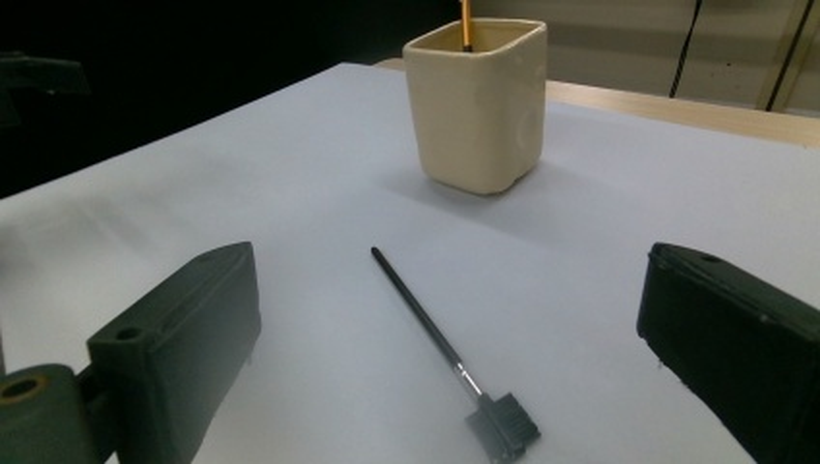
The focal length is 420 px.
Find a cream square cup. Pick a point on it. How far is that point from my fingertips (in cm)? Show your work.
Where the fingertips would meet: at (442, 255), depth ≈ 11.2 cm
Cream square cup: at (476, 91), depth ≈ 26.9 cm
Forward = object depth - fingertip depth = 26.9 - 11.2 = 15.7 cm
Right of the fingertips ≈ 3.4 cm
Down from the fingertips ≈ -9.6 cm
Distance = √(forward² + right² + down²) = √(15.7² + 3.4² + (-9.6)²) = 18.7 cm
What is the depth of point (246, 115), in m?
0.57
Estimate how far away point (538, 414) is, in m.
0.19
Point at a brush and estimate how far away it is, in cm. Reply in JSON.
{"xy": [501, 426], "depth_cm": 18.4}
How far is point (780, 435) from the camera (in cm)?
6.3
